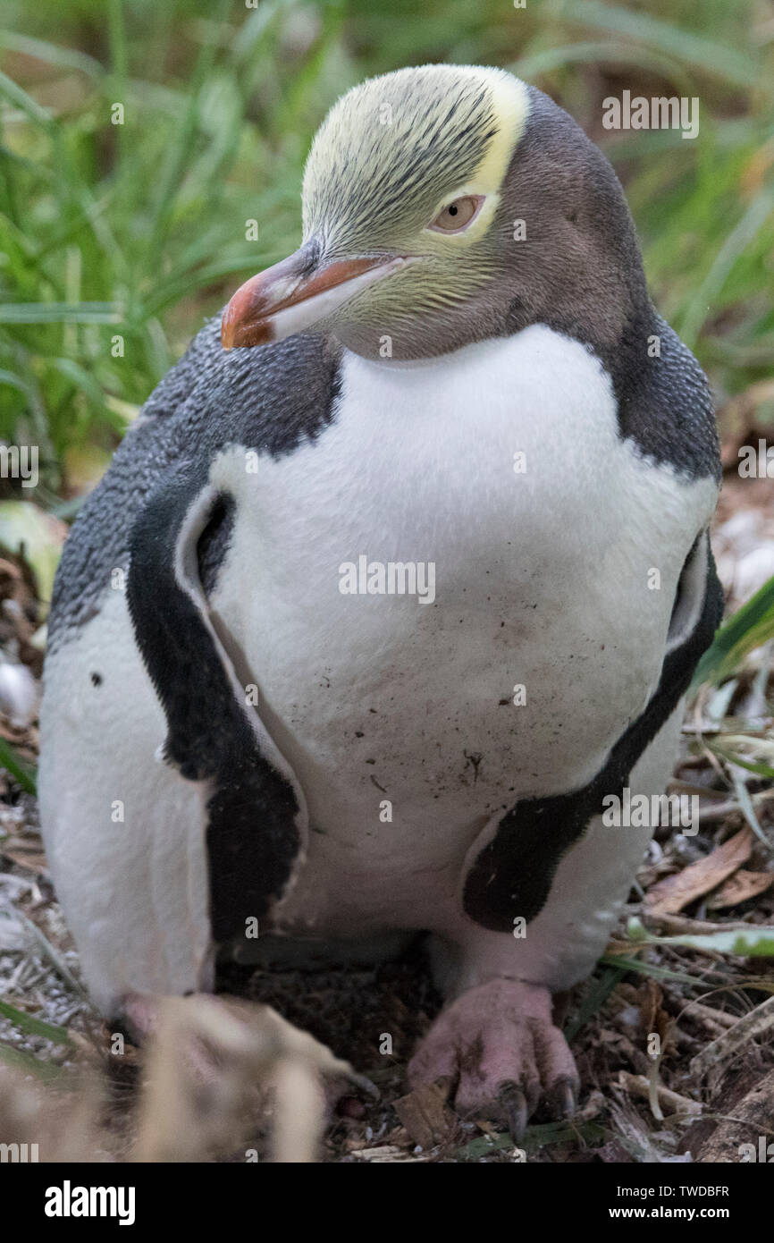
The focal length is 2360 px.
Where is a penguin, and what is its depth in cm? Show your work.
Location: (398, 595)
Edges: (308, 959), (509, 80)
Span in pixels = √((509 − 308)² + (959 − 80)²) = 902 px
Physical span ≈ 36.0 cm
Distance from the camera = focal length × physical span / span in pixels = 2360 × 36.0 / 902 = 94.2 cm
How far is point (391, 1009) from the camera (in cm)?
113.3
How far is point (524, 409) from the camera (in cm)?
86.9
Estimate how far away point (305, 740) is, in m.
0.96
